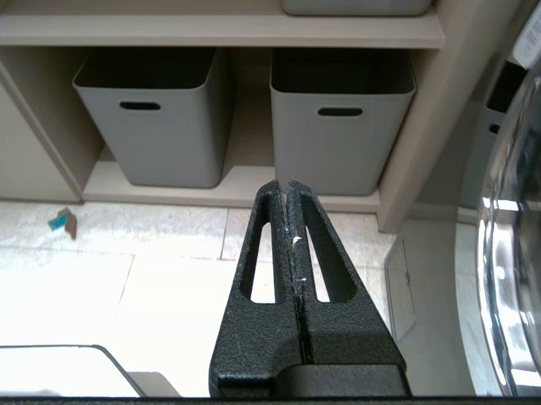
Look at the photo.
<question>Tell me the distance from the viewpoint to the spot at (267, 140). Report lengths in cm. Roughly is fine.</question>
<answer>Depth: 100 centimeters.</answer>
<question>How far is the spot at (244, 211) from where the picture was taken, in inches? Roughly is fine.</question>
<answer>The spot at (244, 211) sits about 36 inches away.</answer>
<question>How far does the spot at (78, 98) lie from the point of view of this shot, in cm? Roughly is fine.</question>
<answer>Depth: 84 centimeters.</answer>
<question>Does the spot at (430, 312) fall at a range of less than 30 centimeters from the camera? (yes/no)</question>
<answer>no</answer>
